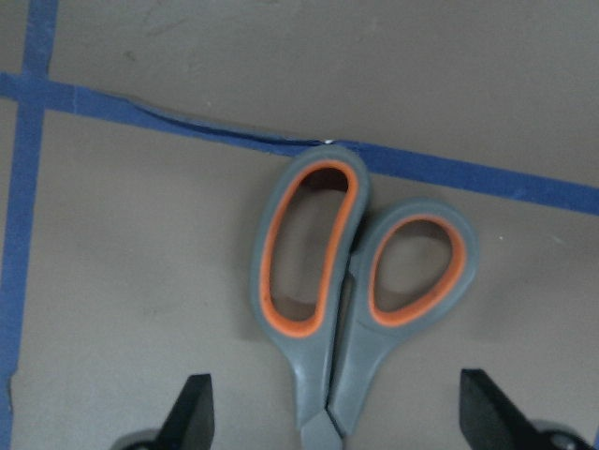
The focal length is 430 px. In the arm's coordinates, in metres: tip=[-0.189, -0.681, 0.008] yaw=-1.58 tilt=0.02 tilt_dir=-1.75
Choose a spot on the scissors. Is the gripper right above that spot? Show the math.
Scissors: pixel (329, 398)
Spot straight below the gripper: (333, 382)
Error right in the picture: about -0.001 m
Error up in the picture: about -0.008 m
Picture right, in the arm's axes = (cos(yaw), sin(yaw)) = (cos(-1.58), sin(-1.58)) = (-0.009, -1.000)
Picture up, in the arm's axes = (-sin(yaw), cos(yaw)) = (1.000, -0.009)
Move = error right * picture right + error up * picture up = -0.001 * (-0.009, -1.000) + (-0.008) * (1.000, -0.009) = (-0.008, 0.001) m
New position = tip + move = (-0.189, -0.681) + (-0.008, 0.001) = (-0.197, -0.680) m
Distance to move = sqrt((-0.008)^2 + 0.001^2) = 0.008 m
Lined up (within 0.02 m)? 0.008 < 0.02, so yes
